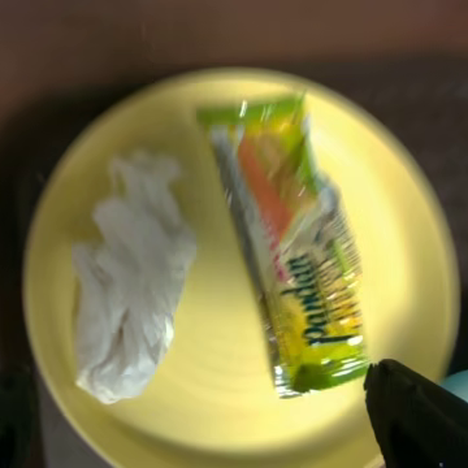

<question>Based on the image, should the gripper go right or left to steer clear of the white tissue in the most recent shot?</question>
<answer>Right.</answer>
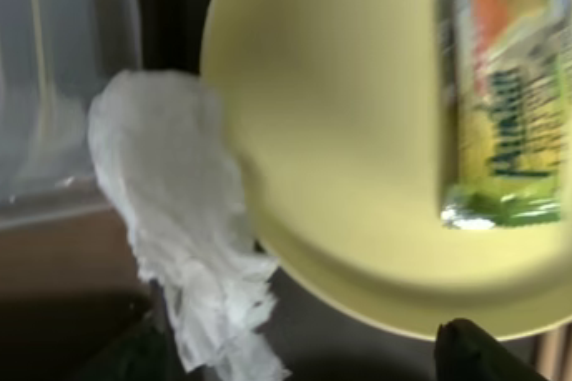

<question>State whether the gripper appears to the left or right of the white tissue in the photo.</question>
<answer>Right.</answer>
